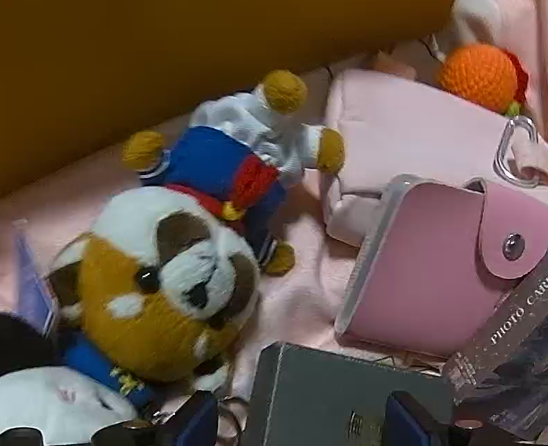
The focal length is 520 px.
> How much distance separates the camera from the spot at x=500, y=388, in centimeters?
About 17.3 cm.
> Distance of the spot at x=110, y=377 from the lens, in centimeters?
It's roughly 15.9 cm from the lens.
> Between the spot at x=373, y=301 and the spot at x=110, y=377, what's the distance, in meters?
About 0.098 m, straight-line.
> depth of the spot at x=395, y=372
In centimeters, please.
It's roughly 17.2 cm from the lens.
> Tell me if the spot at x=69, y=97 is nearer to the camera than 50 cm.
Yes.
